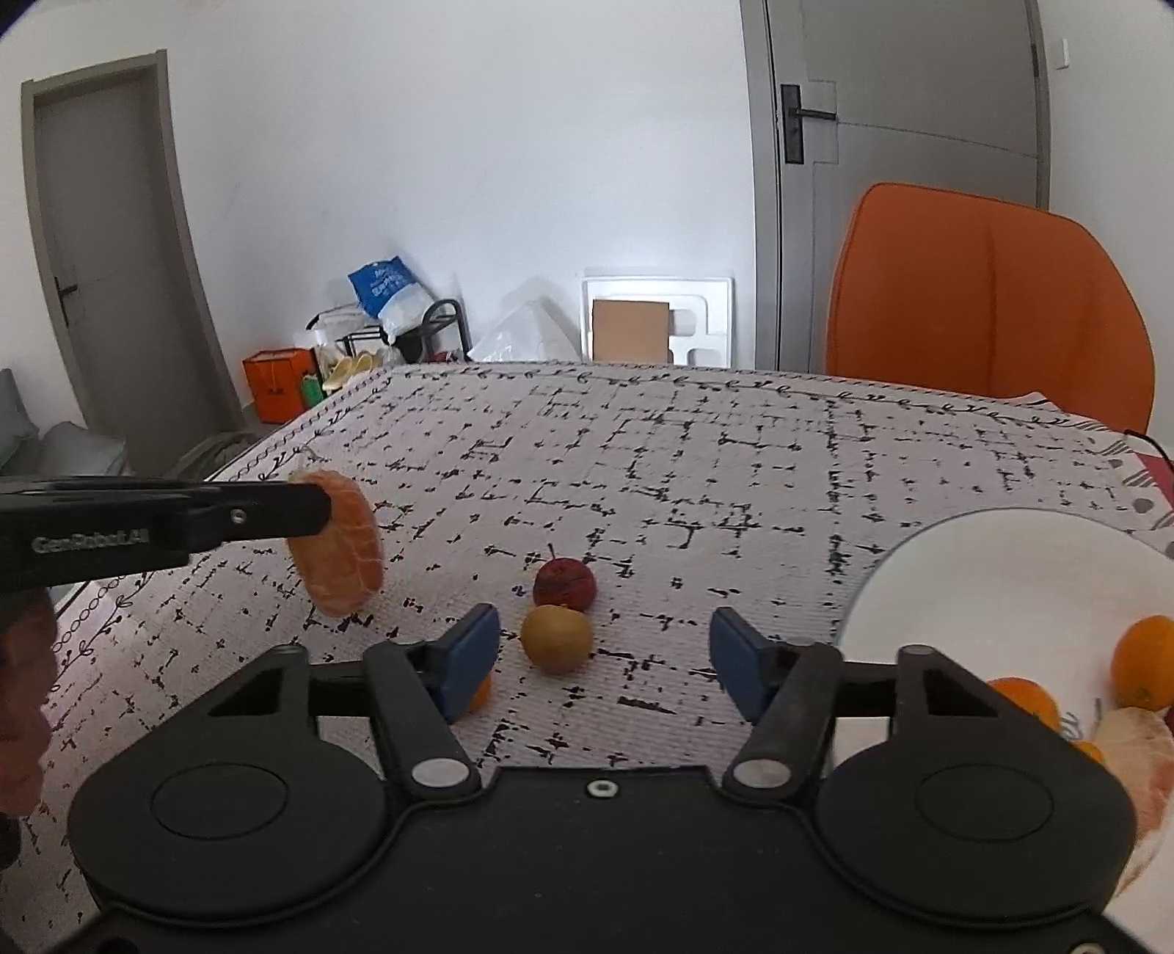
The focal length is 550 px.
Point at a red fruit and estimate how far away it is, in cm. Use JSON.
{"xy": [564, 583], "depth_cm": 21.1}
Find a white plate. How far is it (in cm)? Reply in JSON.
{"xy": [953, 557], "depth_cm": 17.8}
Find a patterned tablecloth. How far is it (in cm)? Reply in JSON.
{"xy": [734, 470], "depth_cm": 29.5}
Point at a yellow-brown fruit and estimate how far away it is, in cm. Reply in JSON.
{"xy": [558, 637], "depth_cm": 18.5}
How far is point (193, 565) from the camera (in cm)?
26.0
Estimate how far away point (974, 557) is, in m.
0.18
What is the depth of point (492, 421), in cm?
37.8
